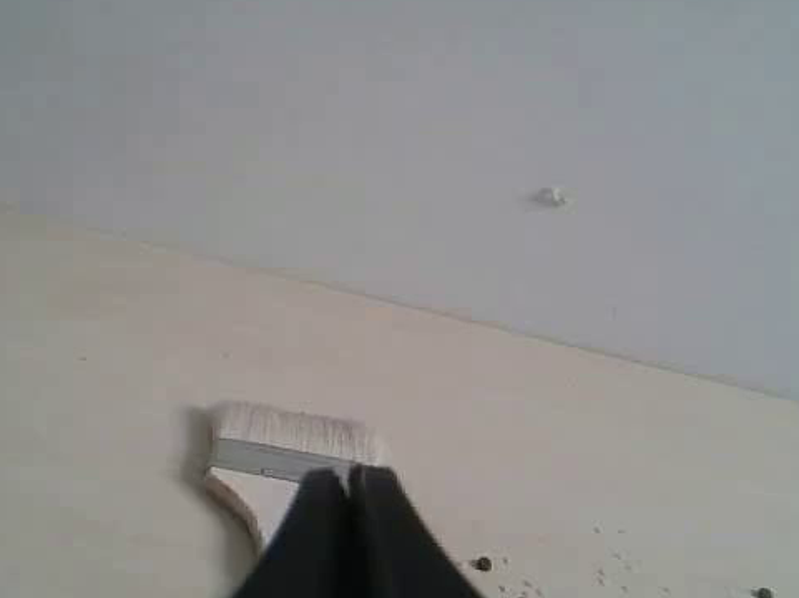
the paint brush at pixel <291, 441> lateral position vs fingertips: 1.1 in to the left
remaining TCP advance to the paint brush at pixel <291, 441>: 13.5 in
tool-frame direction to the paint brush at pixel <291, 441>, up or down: down
